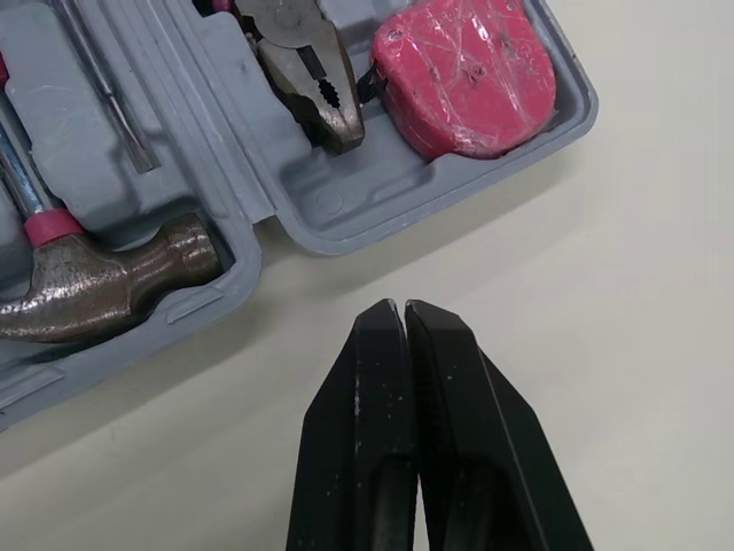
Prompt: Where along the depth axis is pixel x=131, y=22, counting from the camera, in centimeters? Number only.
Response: 12.5

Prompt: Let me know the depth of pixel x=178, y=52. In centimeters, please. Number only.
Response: 12.7

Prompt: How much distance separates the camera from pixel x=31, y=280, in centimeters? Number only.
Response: 11.2

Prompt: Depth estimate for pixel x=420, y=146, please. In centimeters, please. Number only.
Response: 15.1

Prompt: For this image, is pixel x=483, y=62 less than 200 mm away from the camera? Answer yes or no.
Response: Yes

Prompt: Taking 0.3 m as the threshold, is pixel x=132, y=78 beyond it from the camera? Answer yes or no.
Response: No

